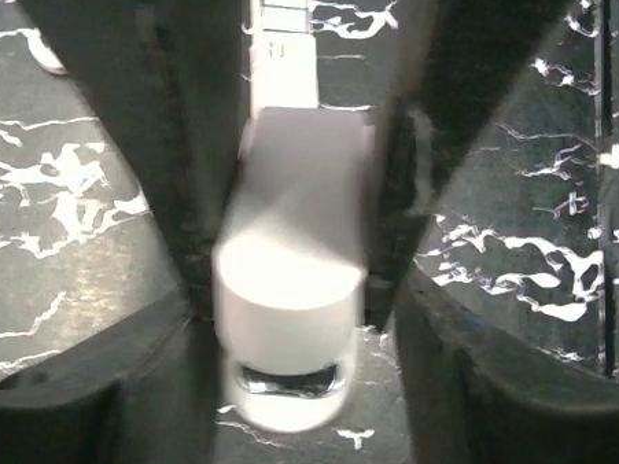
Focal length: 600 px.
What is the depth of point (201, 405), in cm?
11.2
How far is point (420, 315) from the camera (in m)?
0.110
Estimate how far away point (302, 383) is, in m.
0.094
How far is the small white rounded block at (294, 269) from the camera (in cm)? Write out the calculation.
Actual span ≈ 2.2 cm
Endpoints: (214, 267), (365, 272)
Apparent span = √((365 - 214)² + (272 - 267)²) = 151 px
Depth = focal length × actual span / apparent span = 600 × 2.2 / 151 = 8.7 cm
